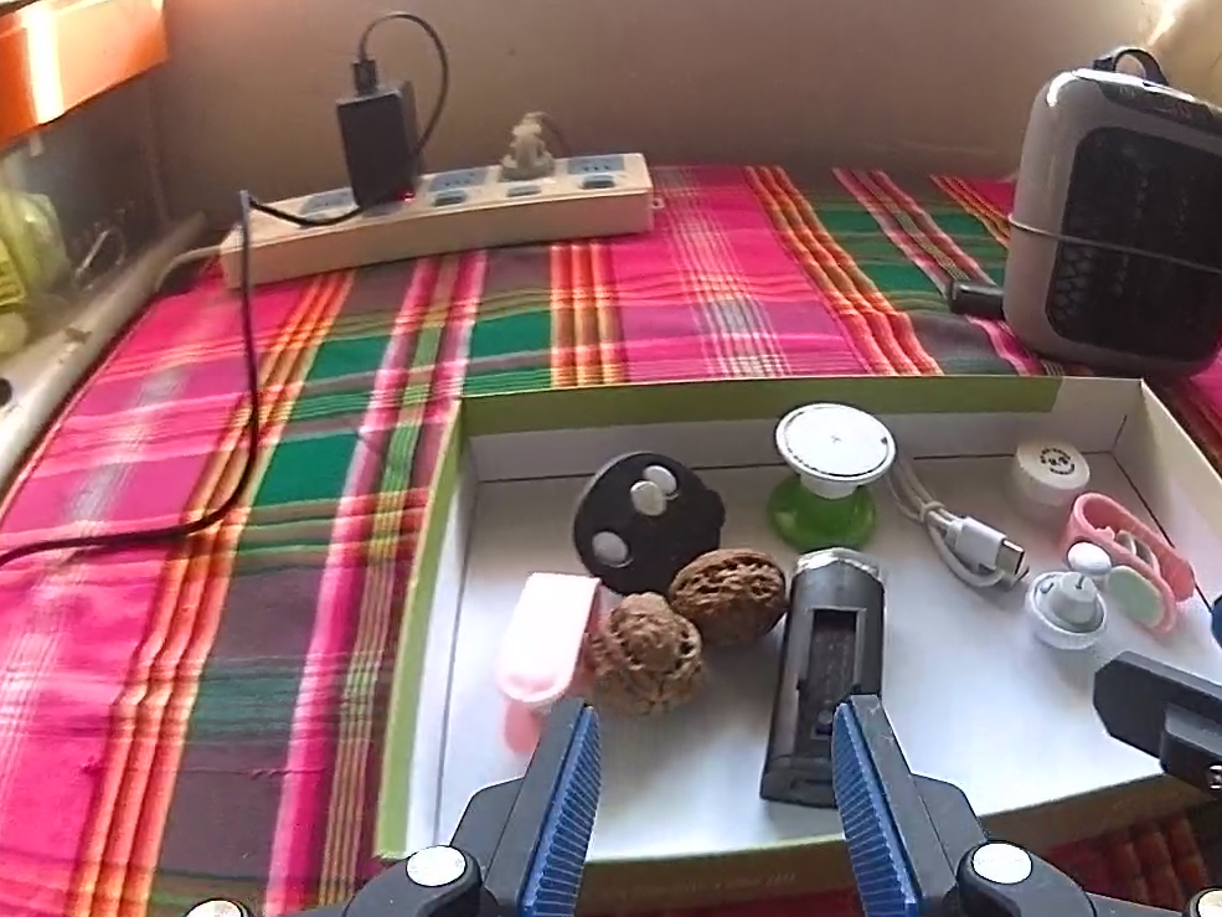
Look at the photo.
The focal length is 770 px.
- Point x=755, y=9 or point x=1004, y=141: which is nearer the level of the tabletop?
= point x=1004, y=141
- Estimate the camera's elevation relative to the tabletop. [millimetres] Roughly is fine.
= 169
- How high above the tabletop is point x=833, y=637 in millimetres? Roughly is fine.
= 22
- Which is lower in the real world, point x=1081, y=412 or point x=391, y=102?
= point x=1081, y=412
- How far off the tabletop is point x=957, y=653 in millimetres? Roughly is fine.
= 0
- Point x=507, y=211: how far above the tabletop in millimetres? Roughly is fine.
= 20
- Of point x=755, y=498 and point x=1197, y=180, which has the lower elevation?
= point x=755, y=498
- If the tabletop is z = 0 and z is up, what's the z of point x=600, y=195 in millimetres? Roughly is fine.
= 24
